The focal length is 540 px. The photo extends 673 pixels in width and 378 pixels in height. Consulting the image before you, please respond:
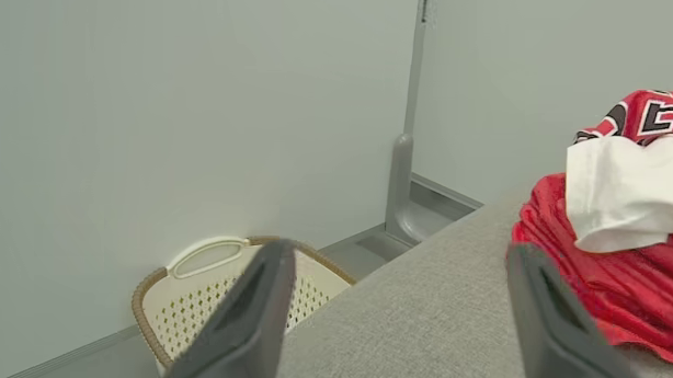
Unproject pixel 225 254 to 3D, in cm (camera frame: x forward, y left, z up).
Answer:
(73.1, 14.5, -8.8)

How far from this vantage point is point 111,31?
21.53 inches

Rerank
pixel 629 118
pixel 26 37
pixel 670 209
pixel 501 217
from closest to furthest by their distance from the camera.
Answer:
pixel 670 209 → pixel 629 118 → pixel 501 217 → pixel 26 37

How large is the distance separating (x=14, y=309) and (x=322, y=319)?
1.337 ft

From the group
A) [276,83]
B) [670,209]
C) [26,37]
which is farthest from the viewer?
[276,83]

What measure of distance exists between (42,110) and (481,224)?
0.420 m

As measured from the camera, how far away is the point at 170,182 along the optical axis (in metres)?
0.645

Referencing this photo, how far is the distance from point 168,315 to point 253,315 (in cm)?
62.9

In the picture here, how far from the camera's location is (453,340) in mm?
303

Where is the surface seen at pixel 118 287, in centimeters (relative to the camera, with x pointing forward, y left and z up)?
(65.0, 25.4, -11.7)

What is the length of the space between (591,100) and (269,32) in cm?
54.0

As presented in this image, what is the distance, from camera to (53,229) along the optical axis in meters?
0.576

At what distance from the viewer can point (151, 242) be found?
0.658 meters

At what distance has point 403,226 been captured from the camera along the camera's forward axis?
3.067ft

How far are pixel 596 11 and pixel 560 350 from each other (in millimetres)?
888

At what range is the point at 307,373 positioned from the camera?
300 mm

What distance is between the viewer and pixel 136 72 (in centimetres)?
57.8

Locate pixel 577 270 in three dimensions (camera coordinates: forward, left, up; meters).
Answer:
(0.300, -0.143, -0.047)

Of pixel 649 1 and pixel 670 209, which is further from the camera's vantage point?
pixel 649 1

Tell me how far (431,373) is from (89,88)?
44.2 cm

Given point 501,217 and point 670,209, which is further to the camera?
point 501,217

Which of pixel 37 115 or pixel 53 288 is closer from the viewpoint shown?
pixel 37 115

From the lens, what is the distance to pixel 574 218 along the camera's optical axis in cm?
29.7
